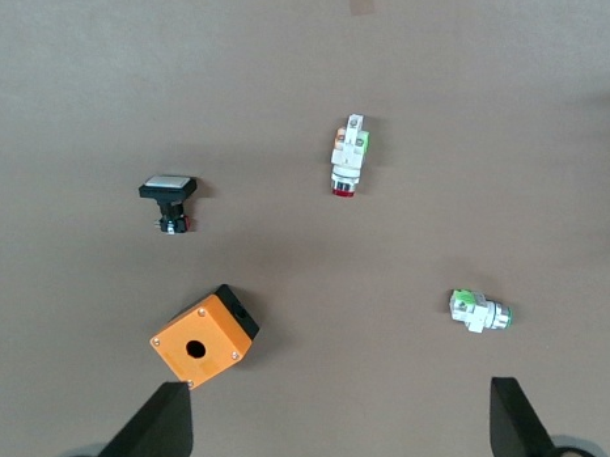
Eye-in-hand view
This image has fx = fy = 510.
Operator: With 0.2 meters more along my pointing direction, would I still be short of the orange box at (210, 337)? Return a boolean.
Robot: true
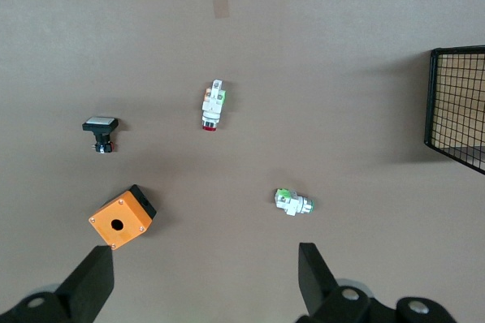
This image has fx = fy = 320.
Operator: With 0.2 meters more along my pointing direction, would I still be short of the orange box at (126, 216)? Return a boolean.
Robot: true
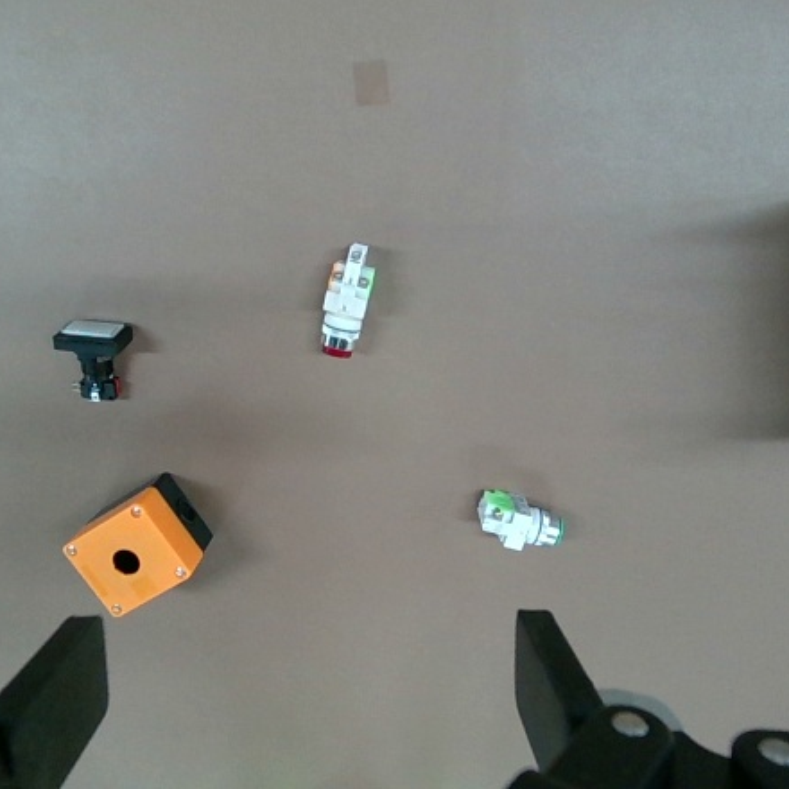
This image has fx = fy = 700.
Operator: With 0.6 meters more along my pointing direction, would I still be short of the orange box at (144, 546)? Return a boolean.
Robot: false
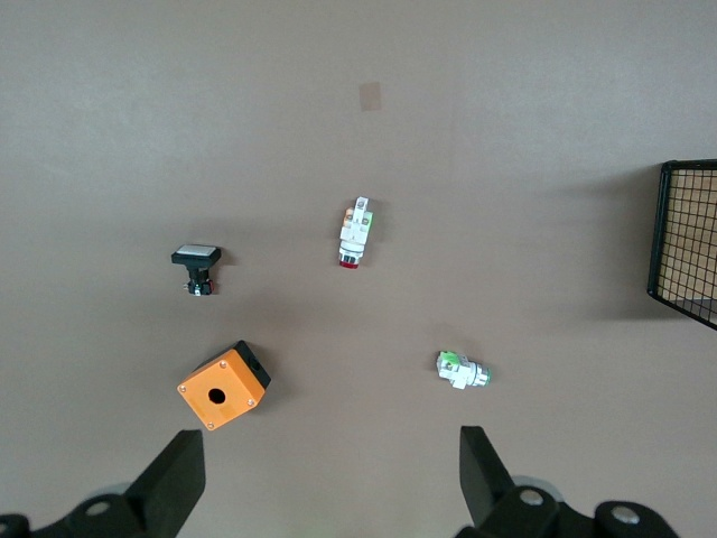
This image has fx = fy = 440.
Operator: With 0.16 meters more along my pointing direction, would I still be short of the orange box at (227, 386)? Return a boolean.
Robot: true
